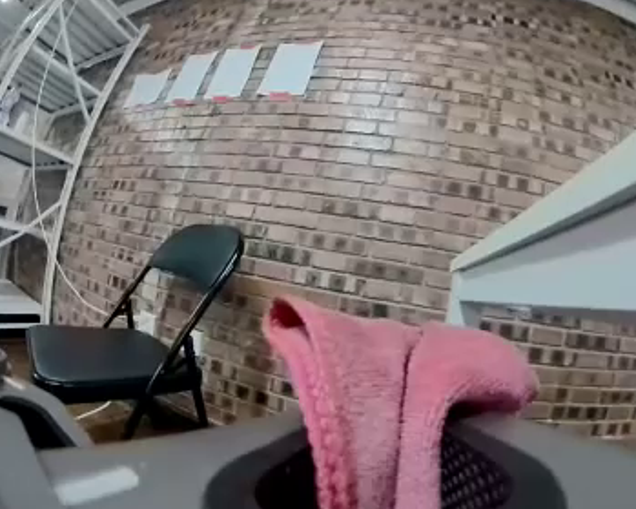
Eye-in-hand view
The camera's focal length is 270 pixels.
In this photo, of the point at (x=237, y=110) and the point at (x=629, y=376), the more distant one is the point at (x=237, y=110).
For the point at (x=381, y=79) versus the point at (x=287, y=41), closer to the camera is the point at (x=381, y=79).
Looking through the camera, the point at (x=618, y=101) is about 62 cm away.
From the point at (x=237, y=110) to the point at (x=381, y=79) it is 60 cm.
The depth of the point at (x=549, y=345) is 62 cm.
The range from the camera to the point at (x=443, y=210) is 79 cm.
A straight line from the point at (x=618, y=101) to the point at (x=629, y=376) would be 113 cm long.
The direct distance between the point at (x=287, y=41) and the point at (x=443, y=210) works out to 106 cm.
